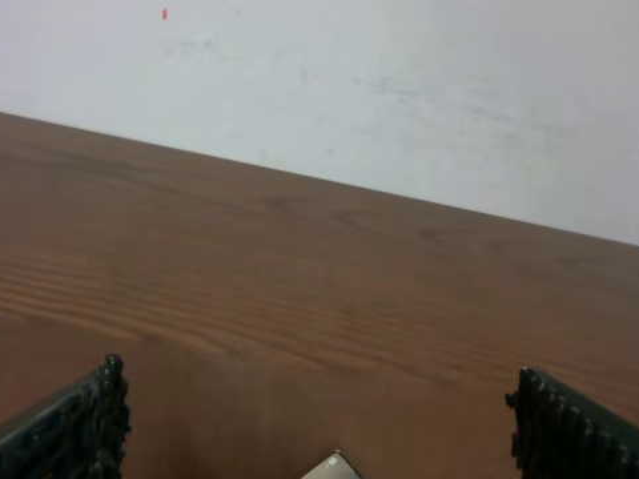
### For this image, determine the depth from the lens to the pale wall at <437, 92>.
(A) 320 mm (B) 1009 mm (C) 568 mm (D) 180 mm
C

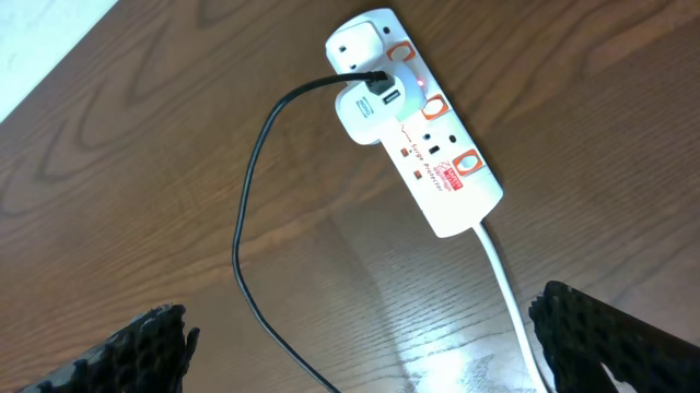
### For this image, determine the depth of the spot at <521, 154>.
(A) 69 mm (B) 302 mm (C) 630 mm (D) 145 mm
B

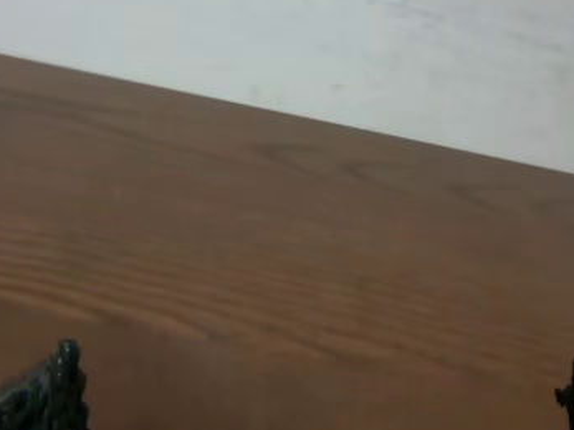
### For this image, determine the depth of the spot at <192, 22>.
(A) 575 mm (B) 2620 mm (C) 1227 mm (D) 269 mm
A

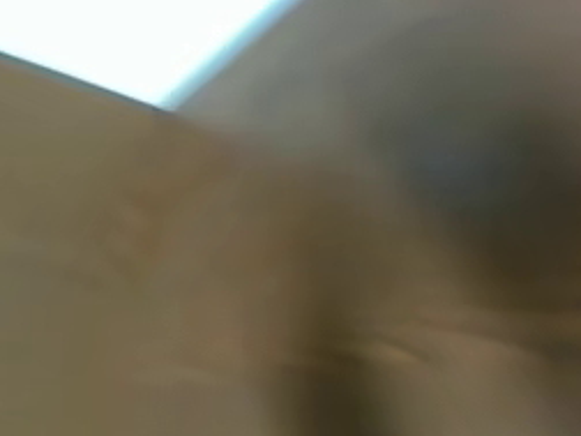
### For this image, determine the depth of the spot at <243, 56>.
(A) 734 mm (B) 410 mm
A

